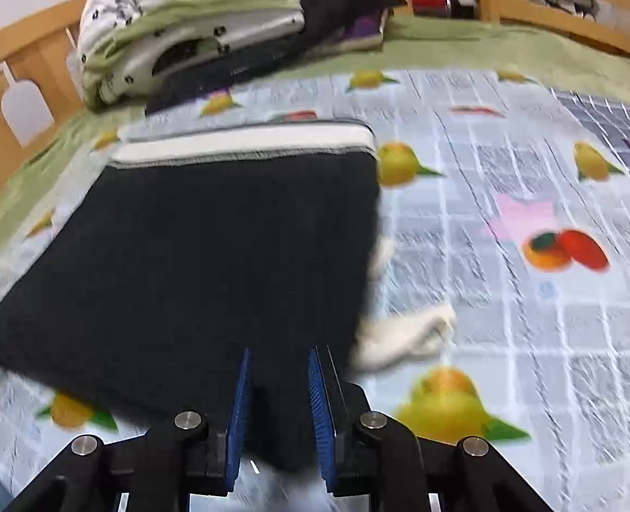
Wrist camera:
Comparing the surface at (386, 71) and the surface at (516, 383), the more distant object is the surface at (386, 71).
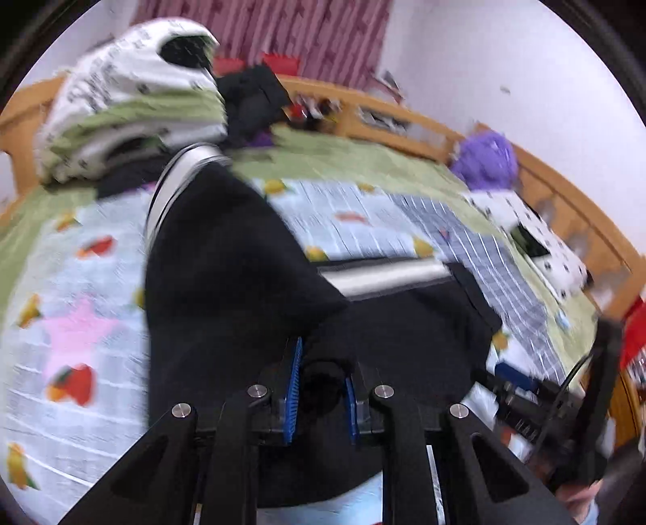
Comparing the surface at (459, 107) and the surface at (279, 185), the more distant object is the surface at (459, 107).
